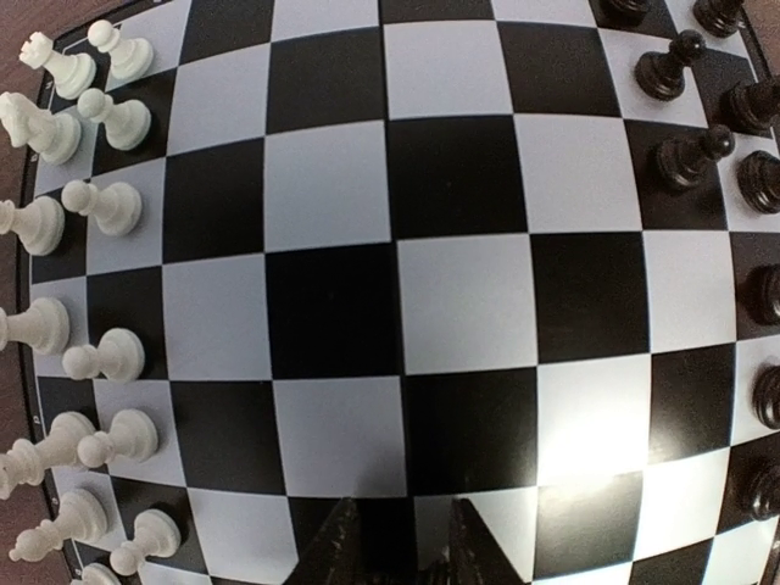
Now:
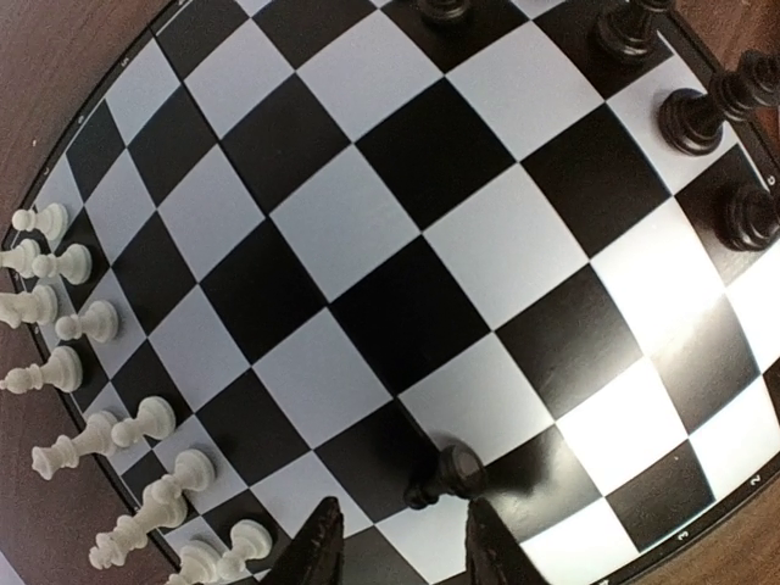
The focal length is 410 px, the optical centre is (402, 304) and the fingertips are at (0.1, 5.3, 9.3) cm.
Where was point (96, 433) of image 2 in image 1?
[38, 323]
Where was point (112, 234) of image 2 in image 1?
[191, 122]
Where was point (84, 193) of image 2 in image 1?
[186, 54]
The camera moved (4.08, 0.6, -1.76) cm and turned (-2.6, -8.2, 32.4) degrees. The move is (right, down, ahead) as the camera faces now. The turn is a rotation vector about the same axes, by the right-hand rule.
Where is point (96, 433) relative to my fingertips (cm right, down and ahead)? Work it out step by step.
In image 1: (38, 323)
Lens distortion: too large to triangulate
Estimated depth ≈ 12.3 cm
Right of the camera ≈ -11.8 cm
Down from the camera ≈ 5.0 cm
Offset = (right, down, depth) - fingertips = (-11.8, 5.0, 12.3) - (0.1, 5.3, 9.3) = (-11.9, -0.3, 3.0) cm
Between the fingers? no
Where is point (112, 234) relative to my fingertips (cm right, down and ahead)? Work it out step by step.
In image 1: (191, 122)
Lens distortion: too large to triangulate
Estimated depth ≈ 12.5 cm
Right of the camera ≈ -10.7 cm
Down from the camera ≈ -2.6 cm
Offset = (right, down, depth) - fingertips = (-10.7, -2.6, 12.5) - (0.1, 5.3, 9.3) = (-10.8, -7.9, 3.2) cm
Between the fingers? no
